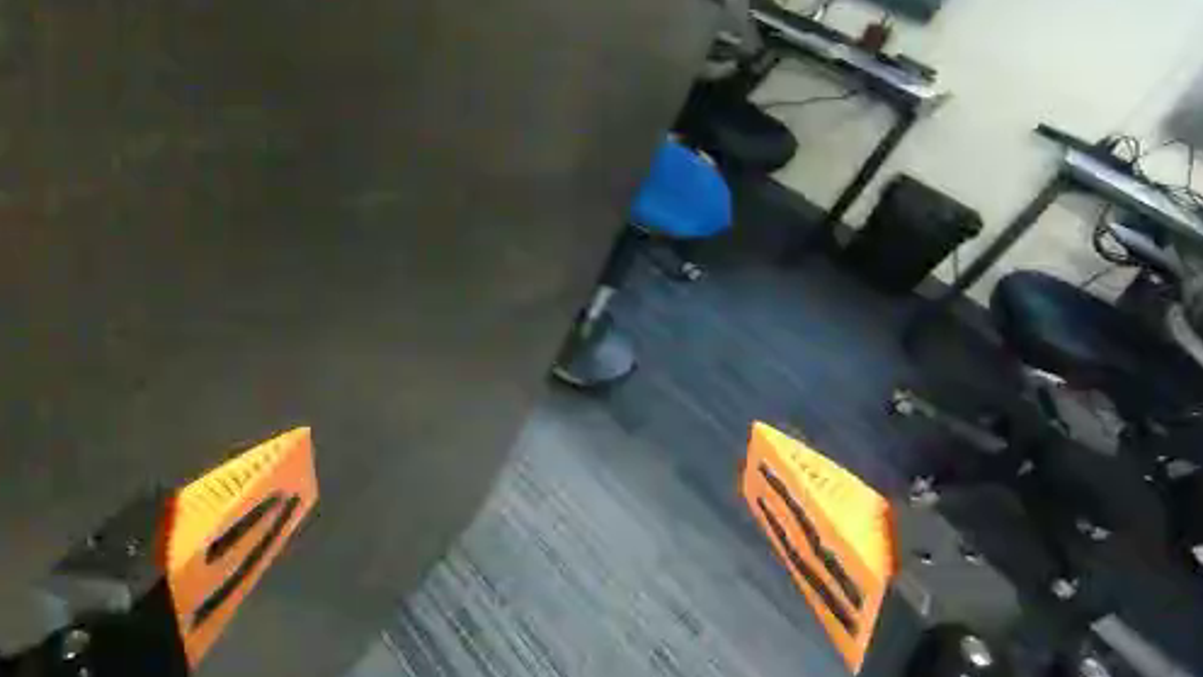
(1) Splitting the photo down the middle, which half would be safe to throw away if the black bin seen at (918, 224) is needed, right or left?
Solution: left
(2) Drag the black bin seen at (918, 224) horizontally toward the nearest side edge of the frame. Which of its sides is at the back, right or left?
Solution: left
